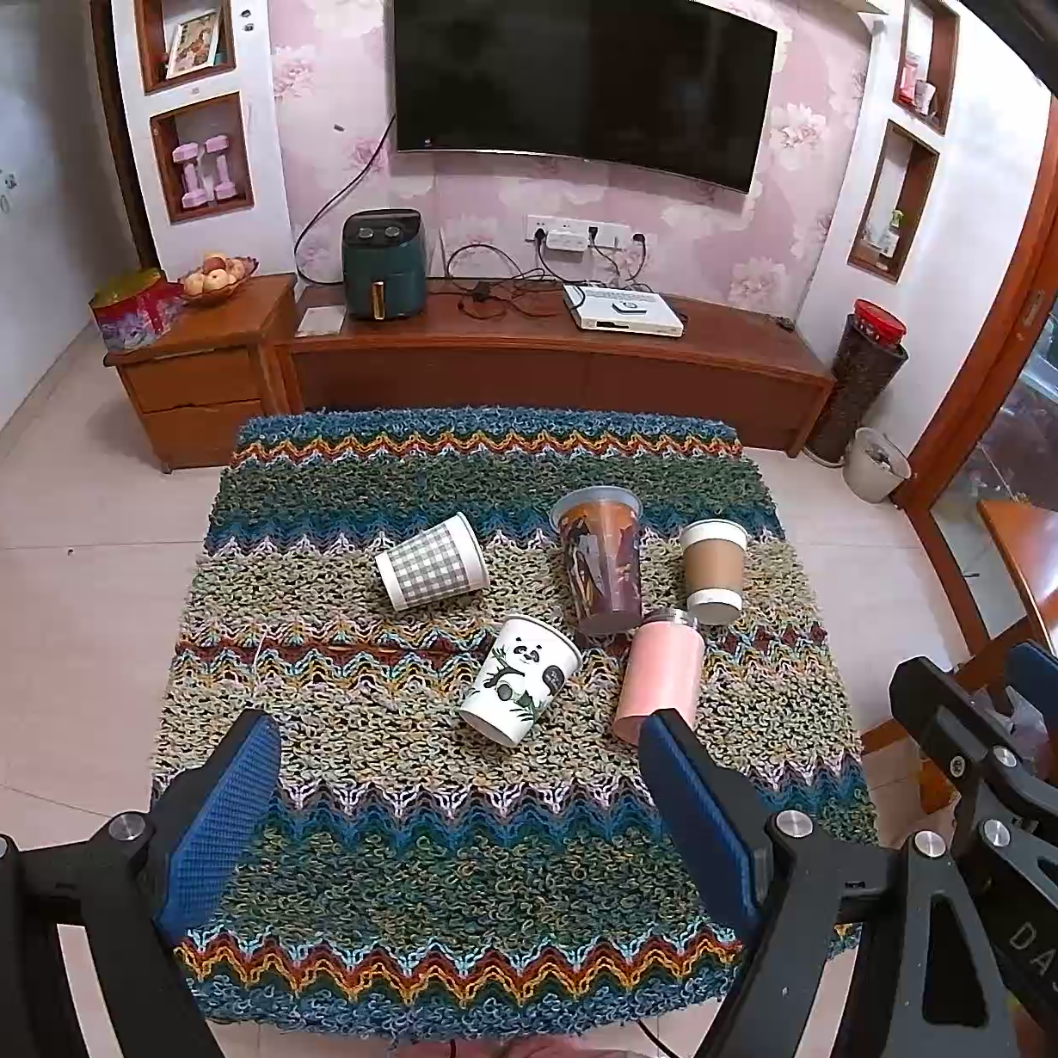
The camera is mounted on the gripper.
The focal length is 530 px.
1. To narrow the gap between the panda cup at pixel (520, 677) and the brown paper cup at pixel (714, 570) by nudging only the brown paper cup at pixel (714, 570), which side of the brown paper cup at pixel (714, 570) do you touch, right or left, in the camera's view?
right
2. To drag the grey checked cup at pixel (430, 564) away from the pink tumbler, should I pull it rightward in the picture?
no
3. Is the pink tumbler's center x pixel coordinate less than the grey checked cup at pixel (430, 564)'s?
no
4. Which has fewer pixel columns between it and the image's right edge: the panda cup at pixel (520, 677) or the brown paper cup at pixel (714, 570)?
the brown paper cup
